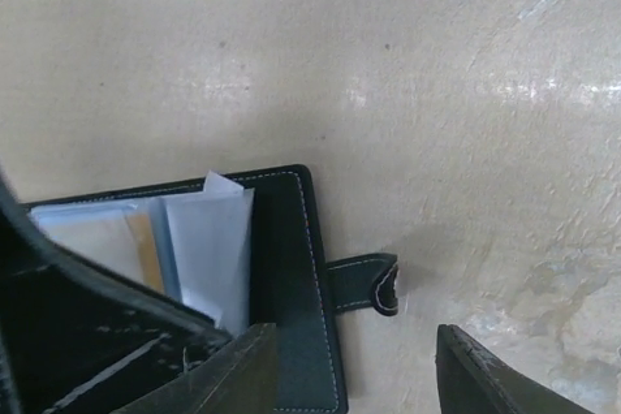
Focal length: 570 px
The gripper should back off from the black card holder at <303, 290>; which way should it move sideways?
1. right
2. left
1
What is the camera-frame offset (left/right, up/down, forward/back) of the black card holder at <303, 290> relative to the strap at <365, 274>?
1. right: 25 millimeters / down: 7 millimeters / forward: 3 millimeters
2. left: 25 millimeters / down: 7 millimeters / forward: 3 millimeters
2
